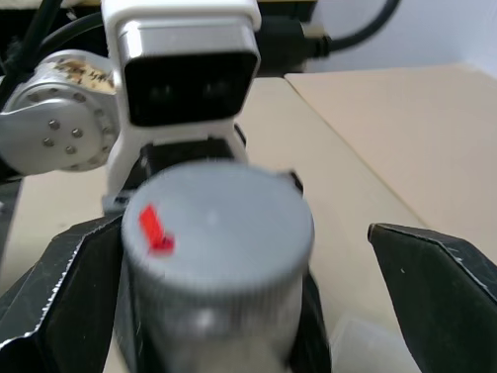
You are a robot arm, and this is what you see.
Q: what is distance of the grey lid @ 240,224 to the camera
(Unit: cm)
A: 8.9 cm.
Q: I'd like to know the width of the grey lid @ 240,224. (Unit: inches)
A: 1.7 in.
